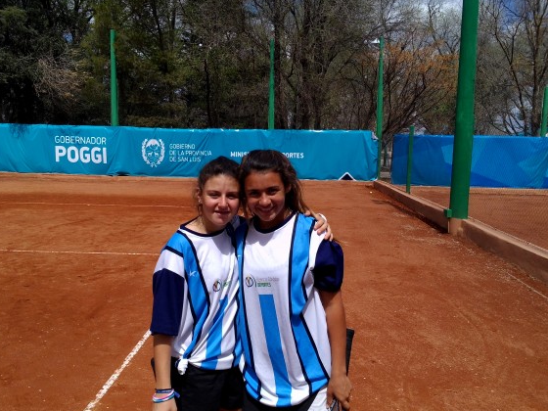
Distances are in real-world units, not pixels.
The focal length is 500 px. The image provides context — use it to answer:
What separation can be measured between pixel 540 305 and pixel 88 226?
7573mm

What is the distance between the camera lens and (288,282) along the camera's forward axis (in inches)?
71.8

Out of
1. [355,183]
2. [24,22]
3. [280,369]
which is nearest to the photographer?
[280,369]

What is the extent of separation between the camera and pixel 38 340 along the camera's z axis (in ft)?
13.6

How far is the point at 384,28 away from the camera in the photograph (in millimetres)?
27912

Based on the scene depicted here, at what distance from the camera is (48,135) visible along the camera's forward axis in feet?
68.8

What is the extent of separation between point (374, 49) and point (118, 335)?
26861 millimetres

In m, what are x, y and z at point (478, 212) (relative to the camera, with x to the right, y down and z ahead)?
(4.73, 0.17, 11.71)

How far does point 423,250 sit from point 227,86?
88.7 ft

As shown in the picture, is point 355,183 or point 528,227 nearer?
point 528,227

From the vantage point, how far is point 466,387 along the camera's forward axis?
354 cm

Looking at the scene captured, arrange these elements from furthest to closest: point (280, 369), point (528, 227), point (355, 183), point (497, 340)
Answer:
point (355, 183) → point (528, 227) → point (497, 340) → point (280, 369)

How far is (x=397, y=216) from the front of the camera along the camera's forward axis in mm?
11680

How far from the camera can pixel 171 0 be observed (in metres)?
33.6

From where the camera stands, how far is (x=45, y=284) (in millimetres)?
5703

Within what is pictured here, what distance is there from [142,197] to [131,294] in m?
9.43

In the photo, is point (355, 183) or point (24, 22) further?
point (24, 22)

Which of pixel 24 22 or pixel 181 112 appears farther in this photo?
pixel 181 112

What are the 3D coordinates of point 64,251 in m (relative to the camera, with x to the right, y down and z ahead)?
(-3.10, 0.69, 7.30)

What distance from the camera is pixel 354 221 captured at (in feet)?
35.1

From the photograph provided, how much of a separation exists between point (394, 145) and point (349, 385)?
721 inches

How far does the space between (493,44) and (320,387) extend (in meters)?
40.1

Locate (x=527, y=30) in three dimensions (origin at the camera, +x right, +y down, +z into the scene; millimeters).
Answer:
(14028, -9652, 28068)
